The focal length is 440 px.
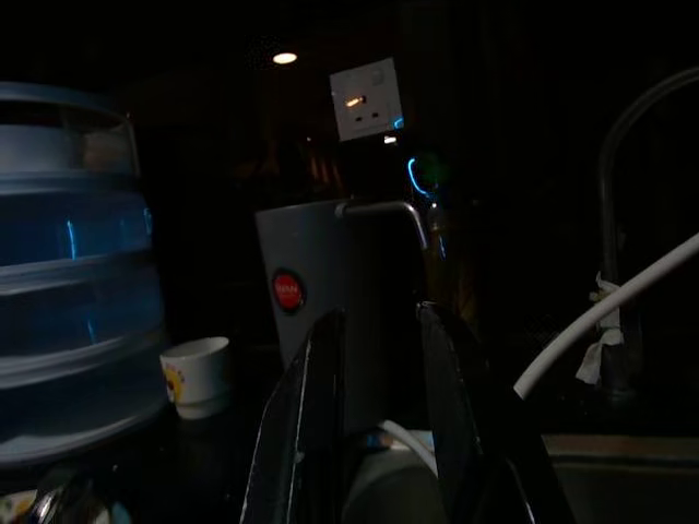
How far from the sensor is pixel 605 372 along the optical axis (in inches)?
16.52

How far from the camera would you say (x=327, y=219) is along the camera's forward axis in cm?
41.4

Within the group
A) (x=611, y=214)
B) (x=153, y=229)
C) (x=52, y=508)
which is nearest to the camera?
(x=52, y=508)

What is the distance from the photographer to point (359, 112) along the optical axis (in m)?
0.524

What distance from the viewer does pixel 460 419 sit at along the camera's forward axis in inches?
2.85

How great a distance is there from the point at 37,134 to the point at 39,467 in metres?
0.359

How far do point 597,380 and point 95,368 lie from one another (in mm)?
544

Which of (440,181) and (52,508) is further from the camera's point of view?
(440,181)

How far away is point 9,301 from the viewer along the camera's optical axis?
0.454 metres

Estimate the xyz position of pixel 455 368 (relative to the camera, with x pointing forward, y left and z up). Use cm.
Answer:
(8.0, -2.0, -2.2)

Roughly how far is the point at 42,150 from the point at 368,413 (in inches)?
17.77

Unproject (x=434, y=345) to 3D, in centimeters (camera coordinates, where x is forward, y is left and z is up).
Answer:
(9.4, -1.8, -2.1)

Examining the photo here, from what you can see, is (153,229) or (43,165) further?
(153,229)

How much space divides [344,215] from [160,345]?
327 millimetres

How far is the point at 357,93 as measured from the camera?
52.1cm

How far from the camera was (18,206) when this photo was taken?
18.31 inches

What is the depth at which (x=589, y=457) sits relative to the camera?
38.0cm

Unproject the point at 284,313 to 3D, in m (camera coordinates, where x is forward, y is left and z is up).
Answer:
(0.445, 0.066, -0.065)

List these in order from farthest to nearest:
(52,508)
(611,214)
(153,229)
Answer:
(153,229) > (611,214) > (52,508)

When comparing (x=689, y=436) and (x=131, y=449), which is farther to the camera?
(x=131, y=449)

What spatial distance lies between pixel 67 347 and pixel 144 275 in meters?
0.121

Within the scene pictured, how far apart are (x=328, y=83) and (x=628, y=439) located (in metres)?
0.488

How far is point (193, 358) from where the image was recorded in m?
0.514
